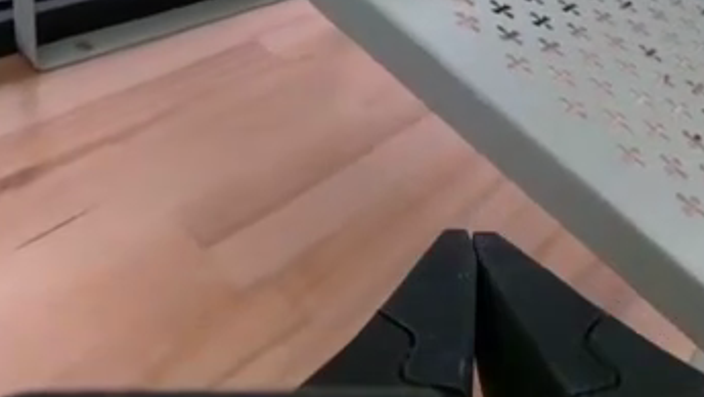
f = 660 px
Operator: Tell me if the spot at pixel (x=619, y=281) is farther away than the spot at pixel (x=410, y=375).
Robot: yes
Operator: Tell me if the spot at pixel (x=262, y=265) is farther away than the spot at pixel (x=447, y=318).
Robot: yes
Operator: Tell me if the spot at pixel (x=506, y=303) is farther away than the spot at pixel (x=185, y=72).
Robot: no
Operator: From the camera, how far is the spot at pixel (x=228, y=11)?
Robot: roughly 37.0 centimetres
